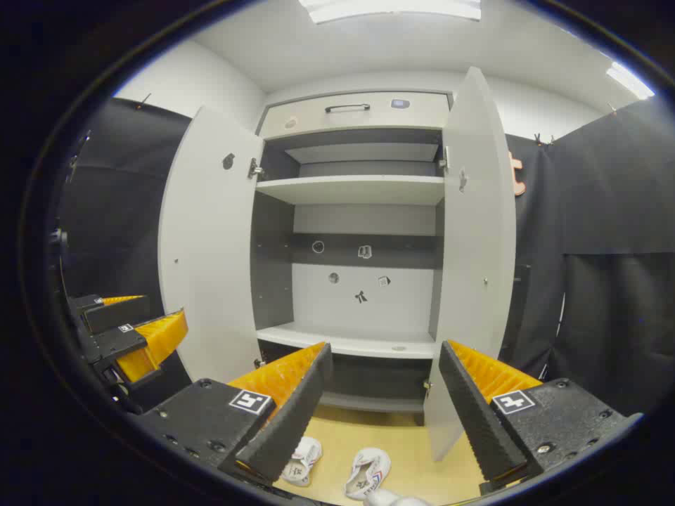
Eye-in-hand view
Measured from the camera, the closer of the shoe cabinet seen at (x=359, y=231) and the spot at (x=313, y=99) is the spot at (x=313, y=99).
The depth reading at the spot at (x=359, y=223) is 74.6 centimeters.
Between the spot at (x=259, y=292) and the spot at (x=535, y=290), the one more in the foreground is the spot at (x=259, y=292).
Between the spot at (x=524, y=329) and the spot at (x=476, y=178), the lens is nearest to the spot at (x=476, y=178).
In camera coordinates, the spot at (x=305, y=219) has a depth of 80.0 centimeters.
